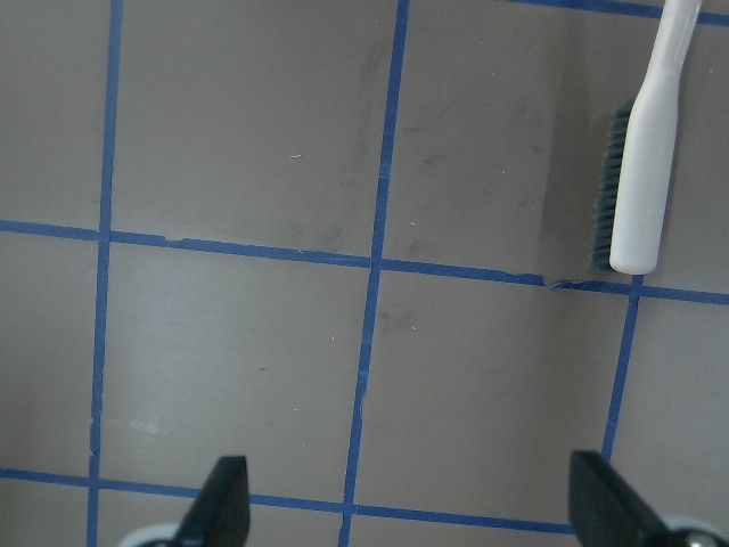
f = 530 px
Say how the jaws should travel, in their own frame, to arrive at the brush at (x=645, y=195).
8.0 in to the right, 3.7 in up, 10.4 in forward

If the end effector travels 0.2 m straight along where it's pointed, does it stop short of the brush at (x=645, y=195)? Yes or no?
yes

